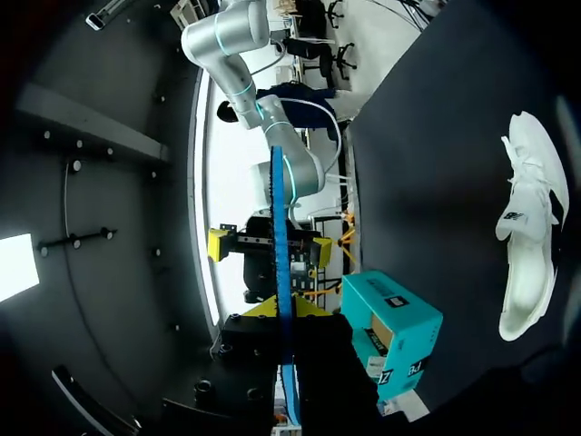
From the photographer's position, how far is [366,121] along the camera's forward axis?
673 mm

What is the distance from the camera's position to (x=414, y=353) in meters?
0.301

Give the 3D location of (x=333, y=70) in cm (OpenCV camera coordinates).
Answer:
(87.4, -296.6, 278.9)

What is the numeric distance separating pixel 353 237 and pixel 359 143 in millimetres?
1848

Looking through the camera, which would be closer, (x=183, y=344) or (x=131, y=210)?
(x=131, y=210)

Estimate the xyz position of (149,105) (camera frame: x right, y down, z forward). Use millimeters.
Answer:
(-2337, -1961, 2118)

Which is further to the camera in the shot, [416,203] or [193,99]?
[193,99]

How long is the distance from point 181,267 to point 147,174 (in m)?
1.687

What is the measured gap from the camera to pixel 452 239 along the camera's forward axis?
0.994 ft

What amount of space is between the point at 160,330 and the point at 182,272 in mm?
1131

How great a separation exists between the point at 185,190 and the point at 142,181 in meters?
0.776

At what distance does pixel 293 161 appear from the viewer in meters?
0.406

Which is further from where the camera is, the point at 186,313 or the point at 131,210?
the point at 186,313

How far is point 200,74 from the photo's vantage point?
2.565m

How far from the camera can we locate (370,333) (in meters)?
0.663

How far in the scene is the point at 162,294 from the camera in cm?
259.2

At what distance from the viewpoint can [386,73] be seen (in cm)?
133.6

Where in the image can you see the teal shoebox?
(390, 318)

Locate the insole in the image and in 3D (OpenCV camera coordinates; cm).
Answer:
[279, 209], at (-0.5, -0.7, 9.9)

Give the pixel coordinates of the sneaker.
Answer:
(526,227)
